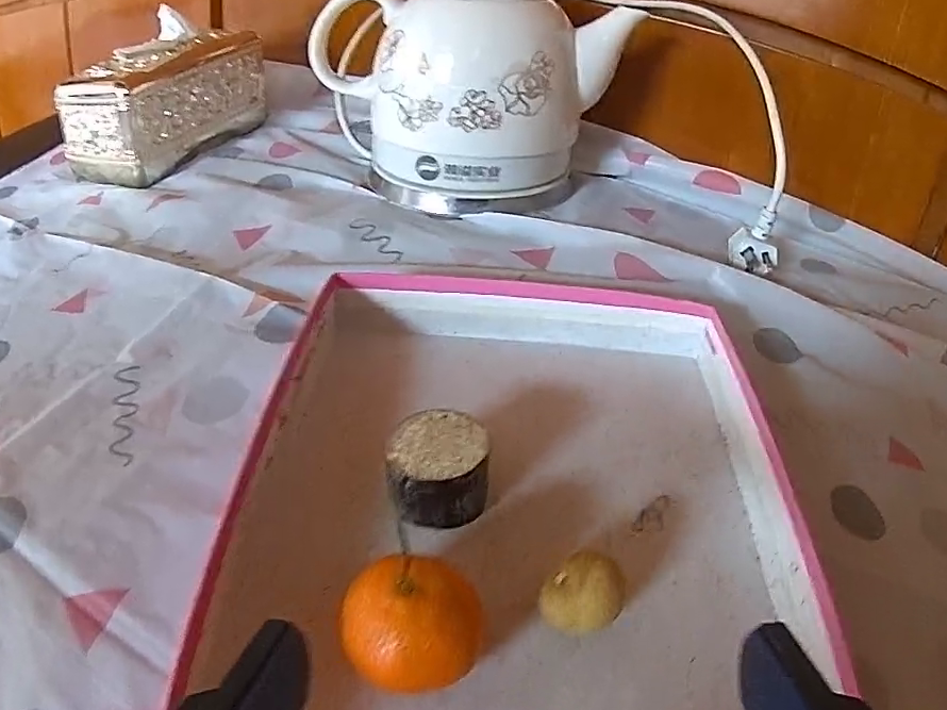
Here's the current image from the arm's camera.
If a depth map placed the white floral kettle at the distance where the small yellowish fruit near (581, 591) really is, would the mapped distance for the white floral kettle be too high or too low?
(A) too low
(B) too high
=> (A)
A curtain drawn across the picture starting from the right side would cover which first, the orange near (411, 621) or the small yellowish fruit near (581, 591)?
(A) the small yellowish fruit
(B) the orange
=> (A)
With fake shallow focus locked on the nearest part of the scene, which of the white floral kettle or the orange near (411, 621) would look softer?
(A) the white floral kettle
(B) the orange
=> (A)
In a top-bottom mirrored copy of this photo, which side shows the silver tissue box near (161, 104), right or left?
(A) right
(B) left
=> (B)
